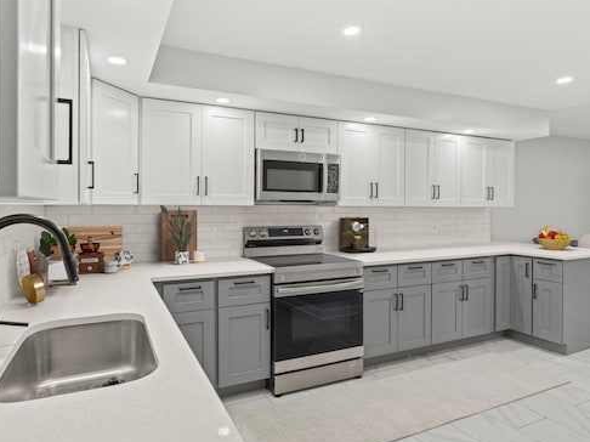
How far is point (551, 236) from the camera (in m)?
3.93
